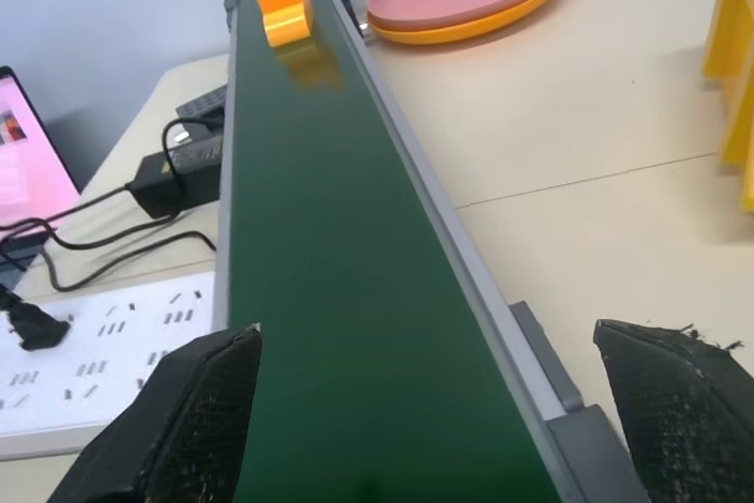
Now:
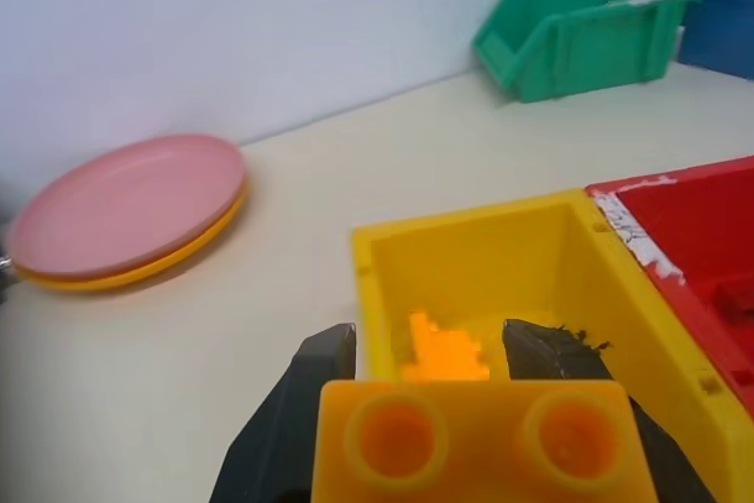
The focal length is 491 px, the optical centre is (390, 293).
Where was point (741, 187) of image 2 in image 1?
out of view
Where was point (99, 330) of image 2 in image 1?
[440, 69]
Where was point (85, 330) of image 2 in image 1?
[429, 70]
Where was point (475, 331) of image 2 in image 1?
out of view
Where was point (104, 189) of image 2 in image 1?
out of view
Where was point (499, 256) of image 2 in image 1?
out of view
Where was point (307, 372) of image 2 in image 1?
on the gripper
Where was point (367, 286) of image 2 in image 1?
out of view
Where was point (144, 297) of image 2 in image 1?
[476, 50]
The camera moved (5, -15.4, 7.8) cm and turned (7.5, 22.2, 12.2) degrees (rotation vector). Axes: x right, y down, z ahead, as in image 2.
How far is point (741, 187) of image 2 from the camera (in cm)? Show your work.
Same point in image 1: out of view, so can't triangulate
Estimated depth ≈ 24.5 cm
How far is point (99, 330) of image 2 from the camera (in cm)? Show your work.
Same point in image 1: (440, 69)
Lens distortion: small
With the camera's turn undone = (440, 69) rotated by (-7.5, -22.2, -12.2) degrees = (206, 148)
Parallax in y = 148 − 330 = -182 px
Pixels from centre = 148 − 293 = -145 px
Depth = (focal length × move down − pixels from centre × move ahead) / parallax = (491 × (-15.4) − (-145) × 7.8) / (-182) = (-7561.4 − (-1131)) / (-182) = -6430.4 / (-182) = 35.3 cm
